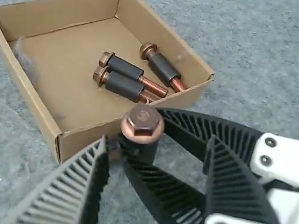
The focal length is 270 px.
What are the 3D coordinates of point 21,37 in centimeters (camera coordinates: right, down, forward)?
(-14.4, -8.3, 29.1)

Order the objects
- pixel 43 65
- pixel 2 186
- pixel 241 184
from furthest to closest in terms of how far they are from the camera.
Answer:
pixel 43 65
pixel 2 186
pixel 241 184

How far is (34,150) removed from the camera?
22.2 centimetres

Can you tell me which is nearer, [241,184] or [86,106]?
[241,184]

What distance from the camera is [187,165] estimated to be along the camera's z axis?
245 mm

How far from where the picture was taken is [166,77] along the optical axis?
0.291 meters

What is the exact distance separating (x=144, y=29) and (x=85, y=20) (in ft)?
0.248

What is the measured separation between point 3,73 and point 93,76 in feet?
0.288

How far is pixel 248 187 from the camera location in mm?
91

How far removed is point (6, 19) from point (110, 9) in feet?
0.420

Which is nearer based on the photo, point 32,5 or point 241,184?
point 241,184

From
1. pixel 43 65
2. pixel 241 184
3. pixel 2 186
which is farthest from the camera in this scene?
pixel 43 65

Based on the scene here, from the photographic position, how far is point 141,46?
0.314 meters

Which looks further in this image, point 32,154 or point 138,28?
point 138,28

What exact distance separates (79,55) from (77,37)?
0.029m

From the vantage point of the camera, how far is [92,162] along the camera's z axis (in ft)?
0.358

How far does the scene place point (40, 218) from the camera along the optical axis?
0.259 ft

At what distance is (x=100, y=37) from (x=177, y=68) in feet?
0.343

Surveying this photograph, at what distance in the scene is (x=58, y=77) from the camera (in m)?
0.276

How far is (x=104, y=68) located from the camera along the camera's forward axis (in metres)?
0.274

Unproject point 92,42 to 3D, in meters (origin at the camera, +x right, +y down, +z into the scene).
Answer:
(-0.069, -0.085, 0.318)

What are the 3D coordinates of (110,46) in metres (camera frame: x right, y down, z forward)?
(-0.048, -0.080, 0.321)

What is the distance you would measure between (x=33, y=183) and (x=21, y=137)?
4.3cm
